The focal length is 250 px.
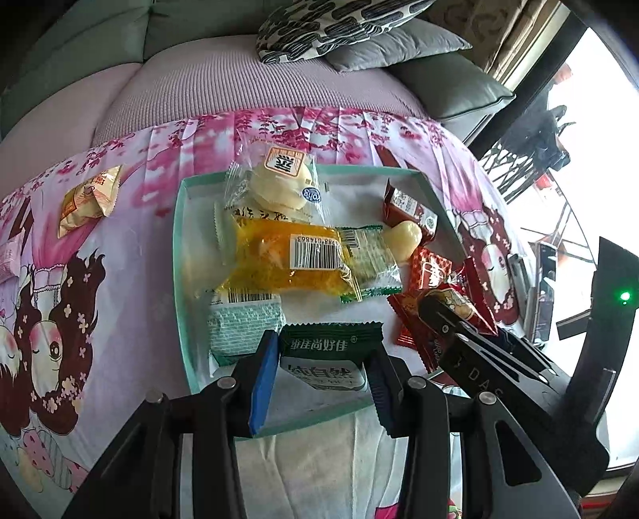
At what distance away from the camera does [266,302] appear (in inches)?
7.04

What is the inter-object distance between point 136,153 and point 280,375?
0.327 m

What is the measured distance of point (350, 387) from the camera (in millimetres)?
122

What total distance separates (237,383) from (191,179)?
204mm

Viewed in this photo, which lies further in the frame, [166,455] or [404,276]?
[404,276]

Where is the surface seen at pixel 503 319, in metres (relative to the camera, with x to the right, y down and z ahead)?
(0.255, 0.063, 0.264)

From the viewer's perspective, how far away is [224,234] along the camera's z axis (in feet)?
0.676

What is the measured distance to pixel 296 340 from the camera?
110 millimetres

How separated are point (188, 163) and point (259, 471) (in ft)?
1.065

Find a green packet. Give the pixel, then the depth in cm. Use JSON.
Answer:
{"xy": [330, 345], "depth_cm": 10.6}

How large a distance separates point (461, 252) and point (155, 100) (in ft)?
1.758

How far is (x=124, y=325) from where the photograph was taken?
0.541 ft

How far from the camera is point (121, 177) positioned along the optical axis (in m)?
0.213

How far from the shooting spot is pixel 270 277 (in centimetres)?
16.8

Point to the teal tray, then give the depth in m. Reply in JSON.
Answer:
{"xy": [178, 255], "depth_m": 0.179}

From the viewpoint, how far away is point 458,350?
0.337ft

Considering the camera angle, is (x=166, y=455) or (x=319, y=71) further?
(x=319, y=71)

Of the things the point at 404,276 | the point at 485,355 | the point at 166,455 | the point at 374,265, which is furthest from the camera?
the point at 404,276

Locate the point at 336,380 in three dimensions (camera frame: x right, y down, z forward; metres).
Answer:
(0.009, 0.054, 0.117)
